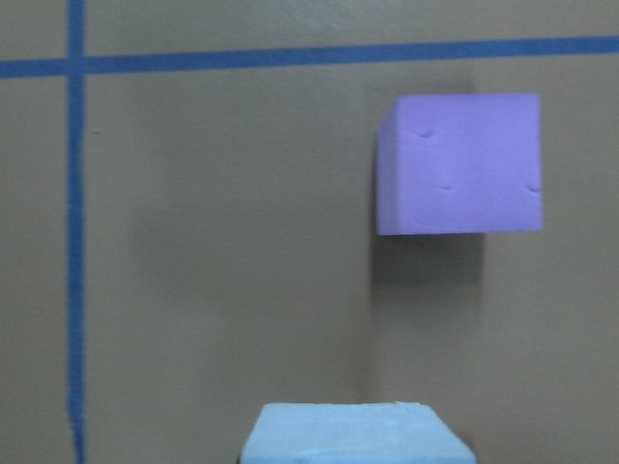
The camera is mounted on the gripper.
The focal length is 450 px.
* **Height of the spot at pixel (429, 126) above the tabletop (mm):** 60
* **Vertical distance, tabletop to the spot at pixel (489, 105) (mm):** 60
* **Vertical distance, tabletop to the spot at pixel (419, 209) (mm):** 61
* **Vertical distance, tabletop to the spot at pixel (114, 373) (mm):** 0
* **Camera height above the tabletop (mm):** 243
